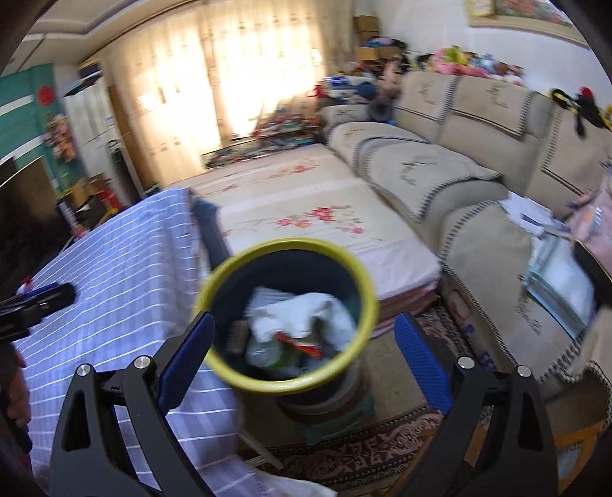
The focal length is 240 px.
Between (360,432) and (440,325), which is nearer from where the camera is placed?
(360,432)

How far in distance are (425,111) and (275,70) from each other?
170.3 centimetres

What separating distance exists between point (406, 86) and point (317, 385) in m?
2.145

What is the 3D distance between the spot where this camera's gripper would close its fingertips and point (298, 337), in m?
0.172

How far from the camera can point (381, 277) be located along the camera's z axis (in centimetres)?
86.8

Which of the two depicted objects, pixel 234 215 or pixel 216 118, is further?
pixel 216 118

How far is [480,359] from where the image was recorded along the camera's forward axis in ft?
2.067

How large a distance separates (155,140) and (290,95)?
1.681 meters

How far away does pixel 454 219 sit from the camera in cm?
71.6

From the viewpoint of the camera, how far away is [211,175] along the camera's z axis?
7.083 ft

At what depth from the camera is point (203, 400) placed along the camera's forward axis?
0.586ft

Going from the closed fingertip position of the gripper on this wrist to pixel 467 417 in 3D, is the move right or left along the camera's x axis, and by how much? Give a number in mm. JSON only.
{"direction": "right", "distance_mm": 45}

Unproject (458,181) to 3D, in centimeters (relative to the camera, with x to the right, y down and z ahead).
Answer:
(63.6, -28.1, 78.8)

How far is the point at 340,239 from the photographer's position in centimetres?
108.3

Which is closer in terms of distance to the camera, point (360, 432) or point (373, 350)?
point (360, 432)

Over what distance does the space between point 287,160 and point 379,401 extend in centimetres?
193.6

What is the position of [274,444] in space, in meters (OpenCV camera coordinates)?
(-0.101, 0.682, 0.611)

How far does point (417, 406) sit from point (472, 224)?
663mm

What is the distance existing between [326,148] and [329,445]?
224.3 centimetres

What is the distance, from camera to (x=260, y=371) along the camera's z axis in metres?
0.294

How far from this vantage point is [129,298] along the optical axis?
0.827 feet

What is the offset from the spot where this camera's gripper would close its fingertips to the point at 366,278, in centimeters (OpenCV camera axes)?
(7.6, -0.1, 15.4)

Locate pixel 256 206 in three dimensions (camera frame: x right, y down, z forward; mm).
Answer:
(-301, -275, 1454)

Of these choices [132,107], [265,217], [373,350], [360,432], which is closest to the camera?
[360,432]

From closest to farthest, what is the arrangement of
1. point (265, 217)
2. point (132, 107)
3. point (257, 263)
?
point (257, 263) < point (265, 217) < point (132, 107)

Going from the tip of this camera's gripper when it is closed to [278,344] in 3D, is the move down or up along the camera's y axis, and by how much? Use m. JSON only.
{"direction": "down", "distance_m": 0.088}

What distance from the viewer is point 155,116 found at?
78.80 inches
